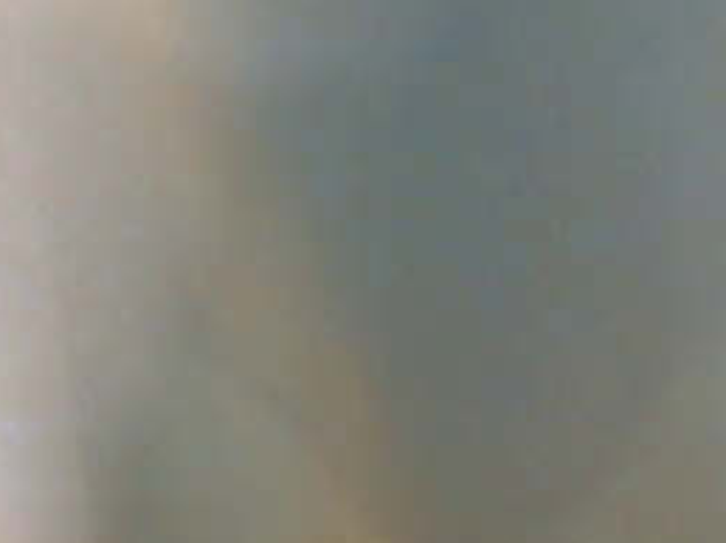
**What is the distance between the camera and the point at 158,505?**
84 mm

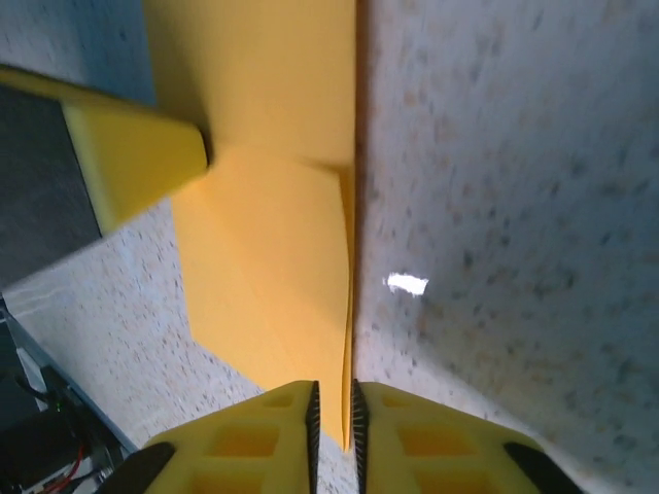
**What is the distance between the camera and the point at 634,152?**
61 mm

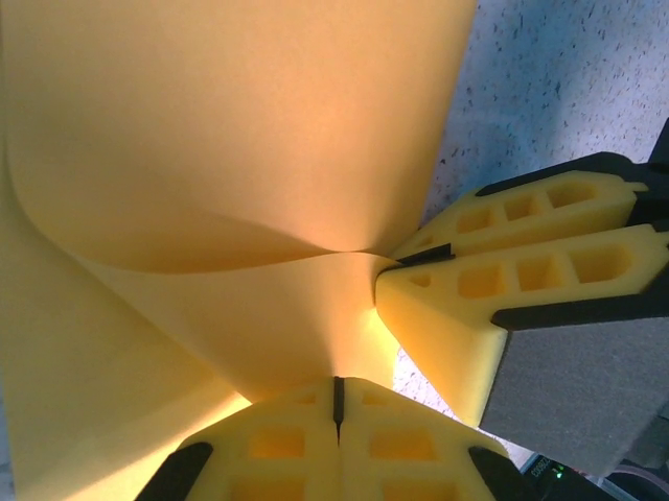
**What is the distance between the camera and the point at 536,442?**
95 mm

